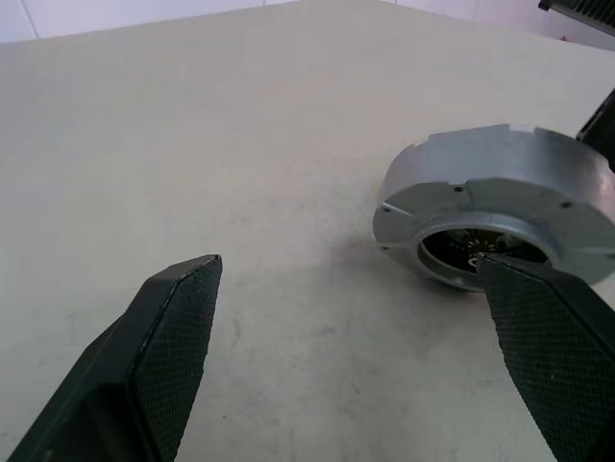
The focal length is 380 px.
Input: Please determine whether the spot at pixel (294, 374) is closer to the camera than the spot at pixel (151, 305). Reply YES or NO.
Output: NO
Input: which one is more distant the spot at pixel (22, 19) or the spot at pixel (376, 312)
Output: the spot at pixel (22, 19)
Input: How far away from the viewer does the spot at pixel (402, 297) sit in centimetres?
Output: about 17.8 cm
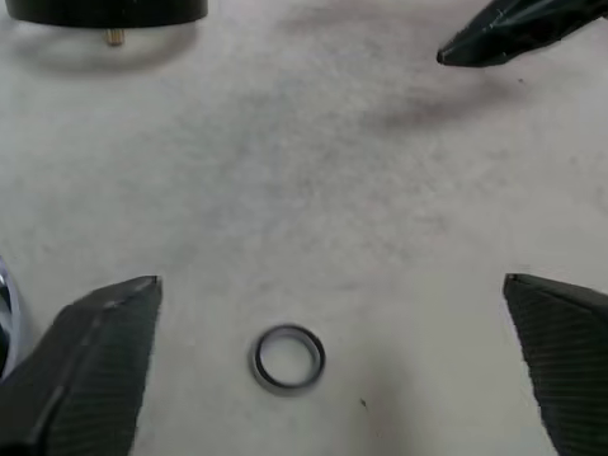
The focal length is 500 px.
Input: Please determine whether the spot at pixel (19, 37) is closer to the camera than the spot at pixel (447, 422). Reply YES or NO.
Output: NO
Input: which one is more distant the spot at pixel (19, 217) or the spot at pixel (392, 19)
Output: the spot at pixel (392, 19)
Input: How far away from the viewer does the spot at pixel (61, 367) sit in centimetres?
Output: about 6.2 cm
